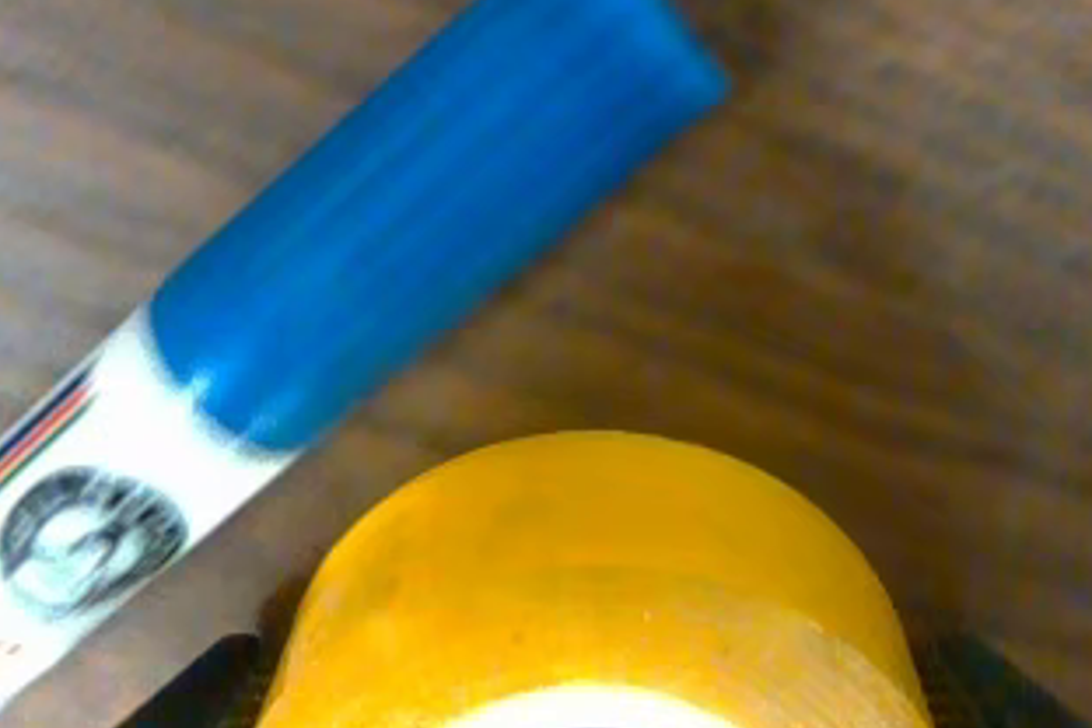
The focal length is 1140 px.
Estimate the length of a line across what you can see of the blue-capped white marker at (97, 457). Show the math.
Physical size ≈ 1.4 cm
Opposite edges: (46, 399), (181, 551)
Size in the image = √((181 − 46)² + (551 − 399)²) = 203 px
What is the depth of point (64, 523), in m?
0.076
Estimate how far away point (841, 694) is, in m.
0.074
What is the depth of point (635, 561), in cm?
7.4
